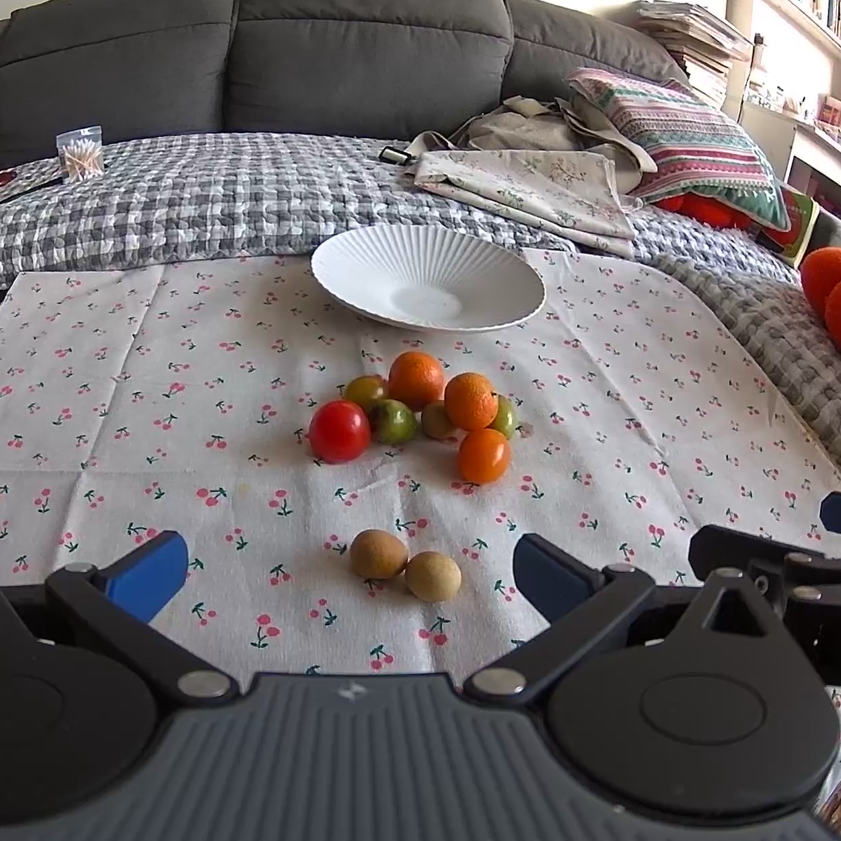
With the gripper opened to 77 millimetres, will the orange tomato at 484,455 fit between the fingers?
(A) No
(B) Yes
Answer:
(B) Yes
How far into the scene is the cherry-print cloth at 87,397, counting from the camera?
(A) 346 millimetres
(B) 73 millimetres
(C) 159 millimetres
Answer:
(A) 346 millimetres
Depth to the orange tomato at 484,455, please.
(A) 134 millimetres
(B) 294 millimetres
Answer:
(B) 294 millimetres
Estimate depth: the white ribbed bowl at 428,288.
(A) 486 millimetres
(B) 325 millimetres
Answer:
(A) 486 millimetres
